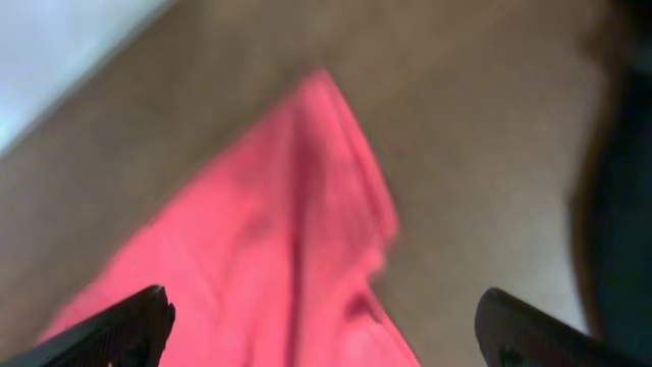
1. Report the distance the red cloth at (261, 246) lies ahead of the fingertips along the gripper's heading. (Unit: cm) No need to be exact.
around 11 cm
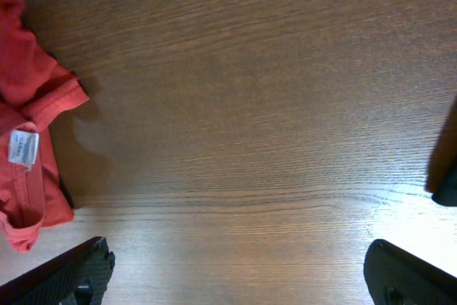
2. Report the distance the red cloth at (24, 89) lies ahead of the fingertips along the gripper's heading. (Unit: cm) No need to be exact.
around 20 cm
